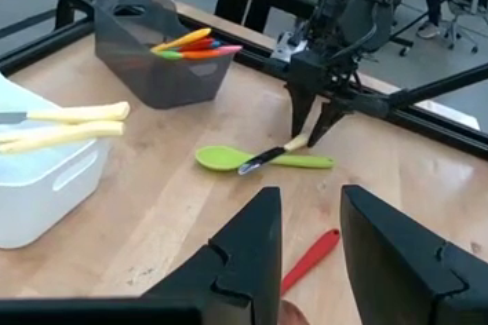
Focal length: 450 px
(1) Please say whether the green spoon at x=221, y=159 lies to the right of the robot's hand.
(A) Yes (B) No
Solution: (B) No
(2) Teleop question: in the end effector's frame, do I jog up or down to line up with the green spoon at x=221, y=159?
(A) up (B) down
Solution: (B) down
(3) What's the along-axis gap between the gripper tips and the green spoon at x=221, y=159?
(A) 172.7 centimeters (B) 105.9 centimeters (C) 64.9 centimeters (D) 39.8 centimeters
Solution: (D) 39.8 centimeters
